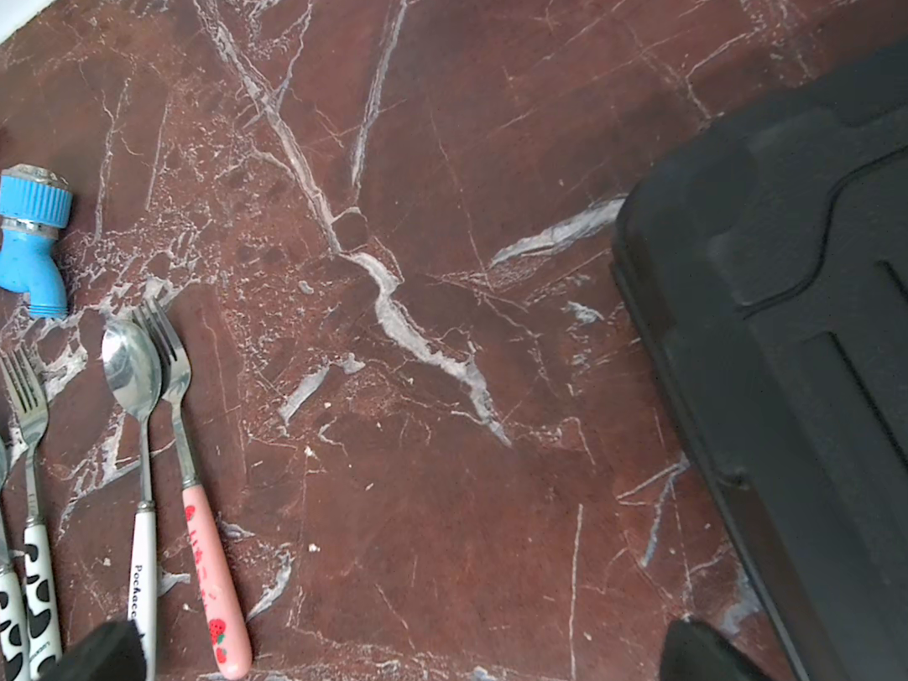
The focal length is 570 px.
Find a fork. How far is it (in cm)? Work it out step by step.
Location: (228, 631)
Endpoints: (157, 305), (238, 679)
Size in pixels = √((238 − 157)² + (679 − 305)²) = 383 px
Physical size ≈ 17.8 cm
Depth = focal length × physical size ÷ size in pixels = 570 × 17.8 ÷ 383 = 26.5 cm
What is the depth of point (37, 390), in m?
0.34
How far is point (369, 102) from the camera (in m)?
0.29
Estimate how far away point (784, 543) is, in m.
0.14
